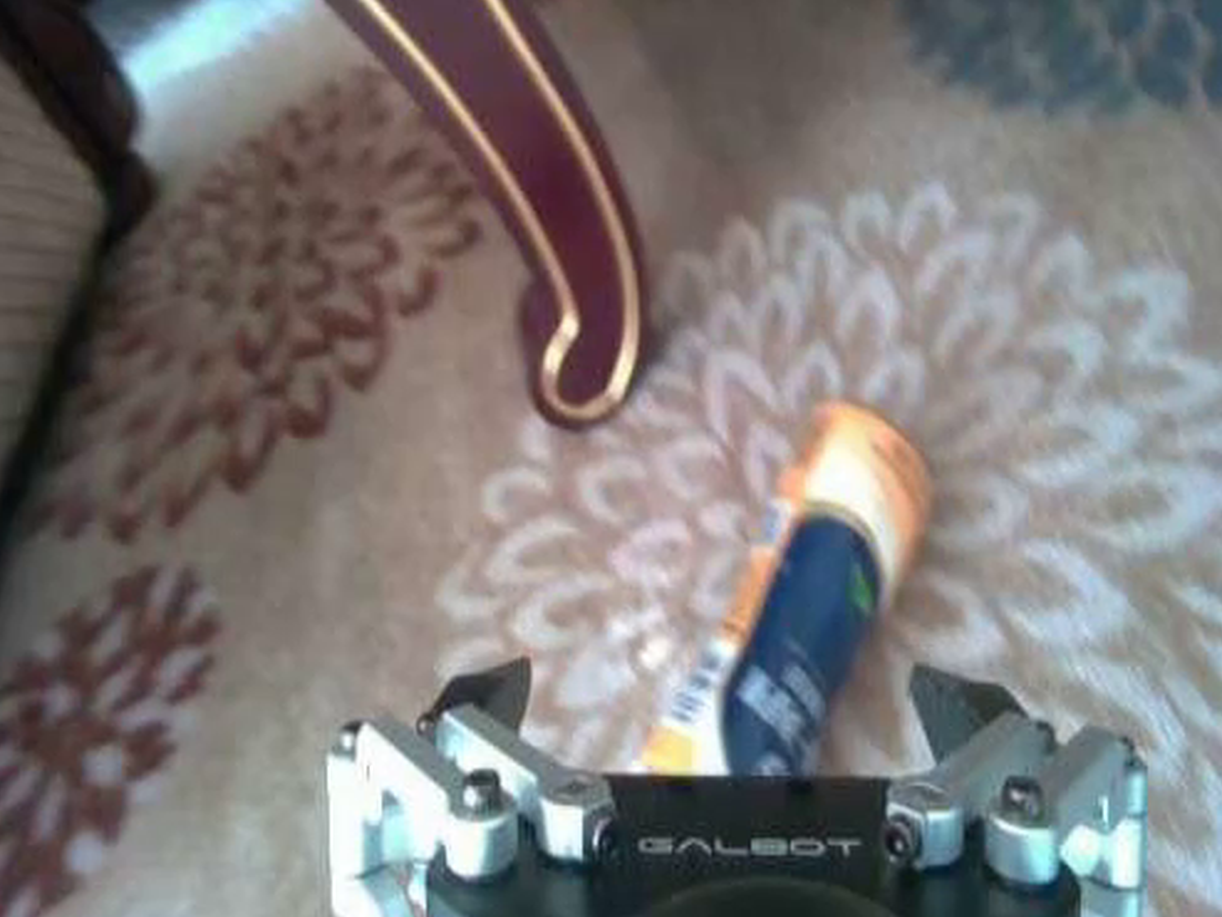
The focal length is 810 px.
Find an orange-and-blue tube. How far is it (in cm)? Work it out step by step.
Pixel: (809, 583)
Opposite edges: (738, 582), (861, 645)
Apparent size = √((861 - 738)² + (645 - 582)²) = 138 px
Actual size ≈ 5.5 cm
Depth = focal length × actual size / apparent size = 810 × 5.5 / 138 = 32.3 cm
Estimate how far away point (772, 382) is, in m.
0.478
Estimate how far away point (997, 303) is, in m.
0.452
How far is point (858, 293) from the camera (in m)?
0.495
